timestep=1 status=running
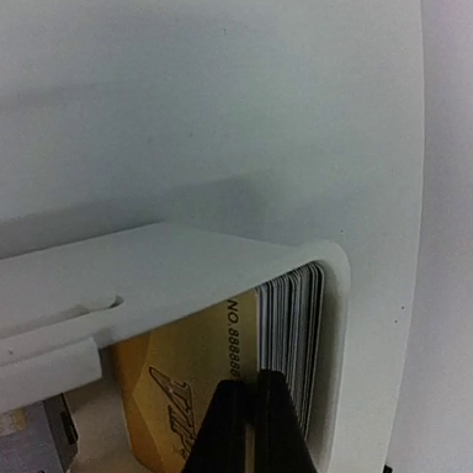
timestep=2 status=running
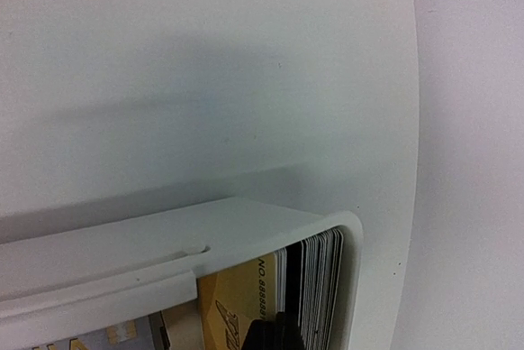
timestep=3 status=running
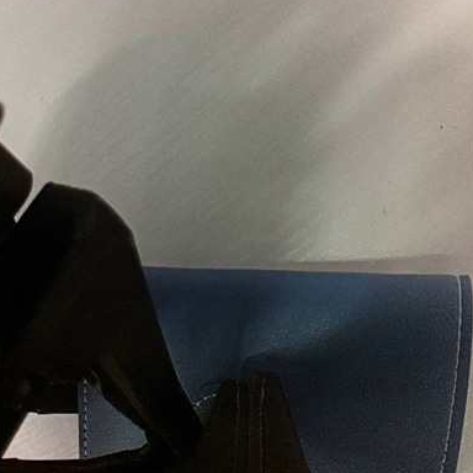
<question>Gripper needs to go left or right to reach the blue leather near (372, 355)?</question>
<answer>right</answer>
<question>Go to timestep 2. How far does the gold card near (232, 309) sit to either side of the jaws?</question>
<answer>1.2 cm to the left</answer>
